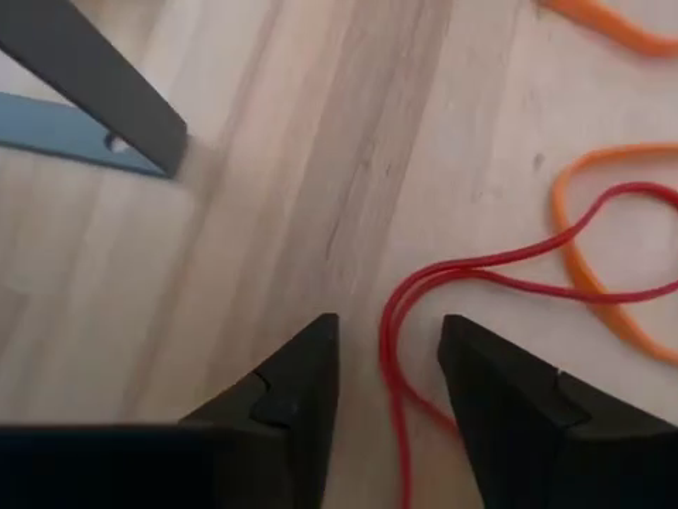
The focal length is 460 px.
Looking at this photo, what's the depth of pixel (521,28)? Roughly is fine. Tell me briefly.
Relative to the camera, pixel (521,28) sits at a depth of 5 in.
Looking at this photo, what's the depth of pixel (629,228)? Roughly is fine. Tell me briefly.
Relative to the camera, pixel (629,228) sits at a depth of 4 in.
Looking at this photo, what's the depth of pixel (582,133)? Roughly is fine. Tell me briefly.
Relative to the camera, pixel (582,133) sits at a depth of 4 in.
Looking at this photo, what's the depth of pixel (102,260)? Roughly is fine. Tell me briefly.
Relative to the camera, pixel (102,260) sits at a depth of 5 in.
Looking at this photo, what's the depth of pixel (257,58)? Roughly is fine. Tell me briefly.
Relative to the camera, pixel (257,58) sits at a depth of 5 in.
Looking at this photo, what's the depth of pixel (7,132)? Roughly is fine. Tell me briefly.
Relative to the camera, pixel (7,132) sits at a depth of 5 in.
